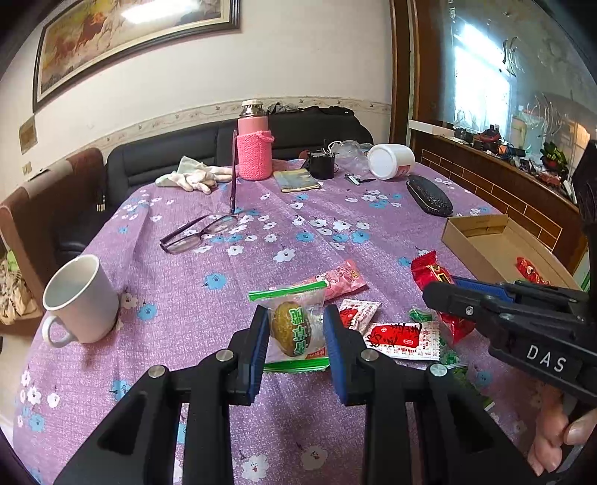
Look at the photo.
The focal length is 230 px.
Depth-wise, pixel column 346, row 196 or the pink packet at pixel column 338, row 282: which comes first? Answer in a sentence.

From the camera's viewpoint, the closer of pixel column 346, row 196 and the pink packet at pixel column 338, row 282 is the pink packet at pixel column 338, row 282.

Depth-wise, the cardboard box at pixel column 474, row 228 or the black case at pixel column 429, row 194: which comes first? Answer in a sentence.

From the camera's viewpoint, the closer of the cardboard box at pixel column 474, row 228 and the black case at pixel column 429, row 194 is the cardboard box.

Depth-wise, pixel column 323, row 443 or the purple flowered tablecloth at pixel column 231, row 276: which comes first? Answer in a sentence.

From the camera's viewpoint, the closer of pixel column 323, row 443 and the purple flowered tablecloth at pixel column 231, row 276 is pixel column 323, row 443.

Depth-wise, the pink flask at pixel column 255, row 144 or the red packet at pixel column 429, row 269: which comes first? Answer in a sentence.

From the camera's viewpoint, the closer of the pink flask at pixel column 255, row 144 and the red packet at pixel column 429, row 269 is the red packet.

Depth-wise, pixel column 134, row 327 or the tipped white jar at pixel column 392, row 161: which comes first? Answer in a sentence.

From the camera's viewpoint, the closer of pixel column 134, row 327 and the tipped white jar at pixel column 392, row 161 is pixel column 134, row 327.

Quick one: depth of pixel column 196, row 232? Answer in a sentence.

From where the picture was taken, pixel column 196, row 232 is about 331 mm away.

